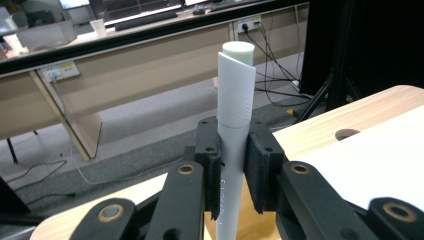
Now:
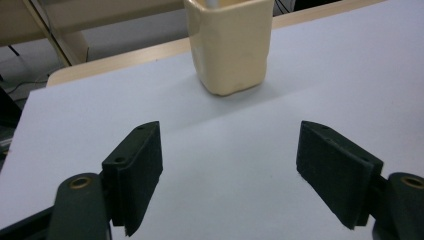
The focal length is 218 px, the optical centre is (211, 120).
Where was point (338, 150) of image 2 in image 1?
on the gripper
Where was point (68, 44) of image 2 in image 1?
[82, 125]
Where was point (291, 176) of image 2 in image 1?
out of view
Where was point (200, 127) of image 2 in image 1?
out of view
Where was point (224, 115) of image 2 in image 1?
out of view
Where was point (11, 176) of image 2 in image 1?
out of view
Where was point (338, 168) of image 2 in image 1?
on the gripper
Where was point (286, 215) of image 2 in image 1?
out of view
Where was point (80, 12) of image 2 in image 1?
[94, 97]
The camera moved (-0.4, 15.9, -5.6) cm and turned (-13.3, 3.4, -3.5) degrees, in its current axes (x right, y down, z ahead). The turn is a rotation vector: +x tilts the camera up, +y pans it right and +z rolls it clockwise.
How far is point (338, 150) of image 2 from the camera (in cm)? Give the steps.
In image 1: it moves with the camera, so can't triangulate
Depth ≈ 7.7 cm
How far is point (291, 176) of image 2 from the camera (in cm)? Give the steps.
In image 1: out of view, so can't triangulate
Depth ≈ 20.2 cm
